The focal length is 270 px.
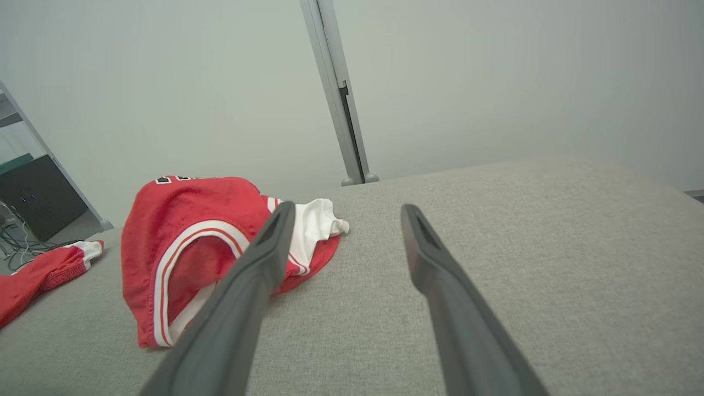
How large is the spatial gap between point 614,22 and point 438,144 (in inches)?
16.76

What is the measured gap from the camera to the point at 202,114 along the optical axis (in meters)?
0.747

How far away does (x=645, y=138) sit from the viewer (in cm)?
61.9

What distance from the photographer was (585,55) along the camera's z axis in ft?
1.828

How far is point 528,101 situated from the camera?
0.622m

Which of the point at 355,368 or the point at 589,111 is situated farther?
the point at 589,111

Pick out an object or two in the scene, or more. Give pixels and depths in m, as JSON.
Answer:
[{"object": "garment", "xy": [187, 231], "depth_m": 0.239}]

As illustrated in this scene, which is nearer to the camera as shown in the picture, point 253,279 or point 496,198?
point 253,279

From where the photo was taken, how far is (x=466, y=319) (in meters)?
0.065

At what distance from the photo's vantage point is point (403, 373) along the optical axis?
0.193 m

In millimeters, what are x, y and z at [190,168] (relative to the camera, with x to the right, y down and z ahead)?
(-508, -86, 842)

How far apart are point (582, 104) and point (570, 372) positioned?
2.204 ft

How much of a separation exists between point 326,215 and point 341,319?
0.136 metres

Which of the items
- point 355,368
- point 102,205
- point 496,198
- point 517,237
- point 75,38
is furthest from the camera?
point 102,205

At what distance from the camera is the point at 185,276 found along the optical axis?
9.60 inches

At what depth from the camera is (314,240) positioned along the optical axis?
0.298m

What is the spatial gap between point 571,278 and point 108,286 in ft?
1.824

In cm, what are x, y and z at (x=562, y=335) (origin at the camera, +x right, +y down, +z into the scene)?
(15.4, 10.2, 19.0)
